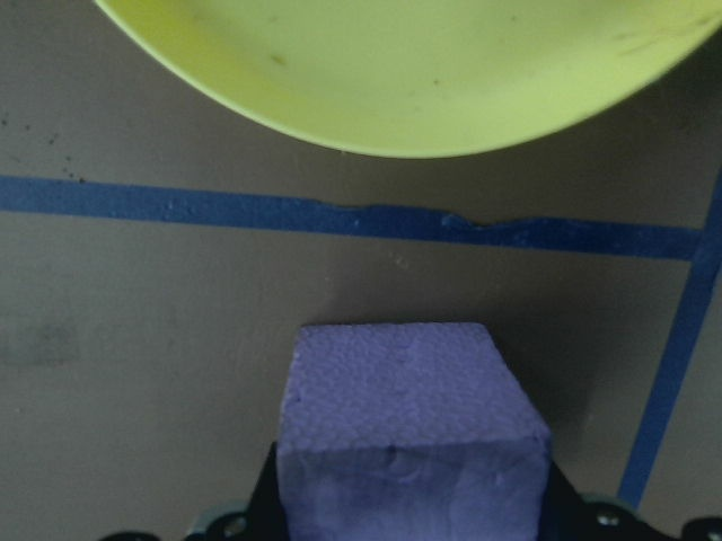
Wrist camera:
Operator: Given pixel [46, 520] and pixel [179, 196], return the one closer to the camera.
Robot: pixel [179, 196]
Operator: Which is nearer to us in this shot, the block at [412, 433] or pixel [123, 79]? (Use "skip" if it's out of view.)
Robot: the block at [412, 433]
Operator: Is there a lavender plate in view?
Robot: no
